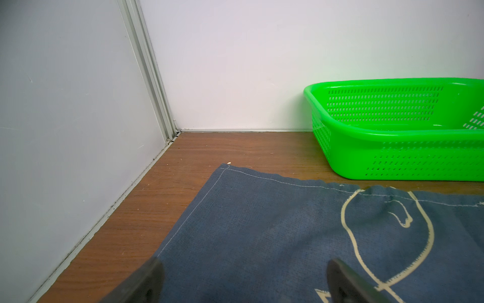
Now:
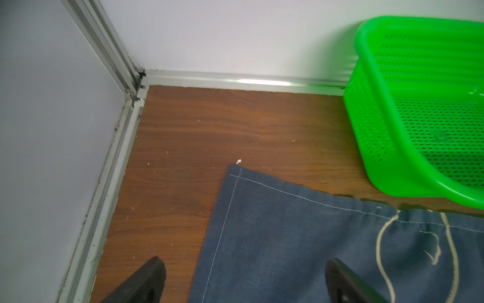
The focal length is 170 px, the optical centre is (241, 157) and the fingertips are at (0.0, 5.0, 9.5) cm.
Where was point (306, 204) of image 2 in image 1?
[276, 184]
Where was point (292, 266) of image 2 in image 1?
[258, 220]
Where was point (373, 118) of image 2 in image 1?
[322, 128]
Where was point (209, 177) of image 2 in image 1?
[205, 170]
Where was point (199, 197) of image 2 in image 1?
[195, 180]
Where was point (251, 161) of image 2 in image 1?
[238, 163]
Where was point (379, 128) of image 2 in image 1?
[324, 129]
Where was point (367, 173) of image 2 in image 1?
[329, 164]
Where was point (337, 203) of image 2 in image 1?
[303, 183]
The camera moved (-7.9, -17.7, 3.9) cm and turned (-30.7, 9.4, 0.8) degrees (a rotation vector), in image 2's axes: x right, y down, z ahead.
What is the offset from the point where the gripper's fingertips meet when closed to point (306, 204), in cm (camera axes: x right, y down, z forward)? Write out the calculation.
Same point in image 1: (276, 184)
Lens distortion: small
With the camera's turn undone = (276, 184) rotated by (30.7, -9.4, -0.8) degrees = (248, 89)
Shift in y = 89 - 204 = -115 px
Pixels from centre = 89 - 157 = -68 px
Depth = (focal length * move down - pixels from centre * move ahead) / shift = (170 * (-17.7) - (-68) * 3.9) / (-115) = (-3009 - (-265.2)) / (-115) = -2743.8 / (-115) = 23.9 cm
Right of the camera ≈ 9.0 cm
Down from the camera ≈ 6.2 cm
From the fingertips = (right, down, depth) - fingertips = (9.0, 6.2, 23.9) - (0.0, 5.0, 9.5) = (9.0, 1.2, 14.4) cm
Between the fingers? no
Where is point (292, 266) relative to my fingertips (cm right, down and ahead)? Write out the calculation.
Same point in image 1: (258, 220)
Lens distortion: small
With the camera's turn undone = (258, 220) rotated by (30.7, -9.4, -0.8) degrees = (229, 126)
Shift in y = 126 - 266 = -140 px
Pixels from centre = 126 - 157 = -31 px
Depth = (focal length * move down - pixels from centre * move ahead) / shift = (170 * (-17.7) - (-31) * 3.9) / (-140) = (-3009 - (-120.9)) / (-140) = -2888.1 / (-140) = 20.6 cm
Right of the camera ≈ 6.1 cm
Down from the camera ≈ 12.4 cm
From the fingertips = (right, down, depth) - fingertips = (6.1, 12.4, 20.6) - (0.0, 5.0, 9.5) = (6.1, 7.4, 11.1) cm
Between the fingers? no
